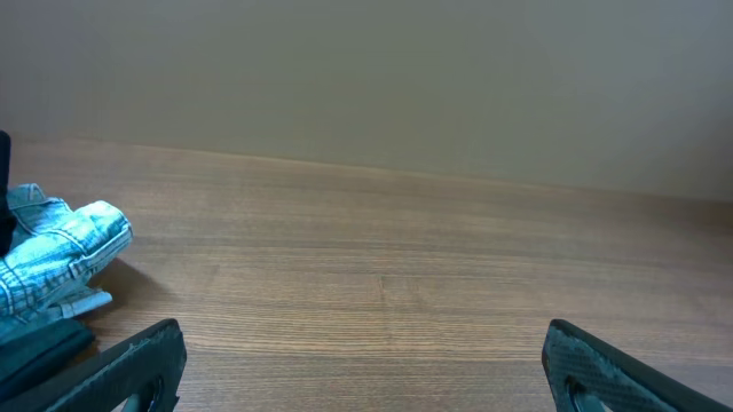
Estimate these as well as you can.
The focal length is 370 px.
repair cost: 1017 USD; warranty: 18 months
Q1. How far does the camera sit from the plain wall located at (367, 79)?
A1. 55.1 centimeters

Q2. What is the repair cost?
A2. The repair cost is 1017 USD.

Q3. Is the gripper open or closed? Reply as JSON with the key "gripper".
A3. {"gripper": "open"}

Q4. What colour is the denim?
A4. Light blue

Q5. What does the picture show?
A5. A wooden surface against a plain wall, with some folded denim at the left edge and two dark gripper fingers at the bottom.

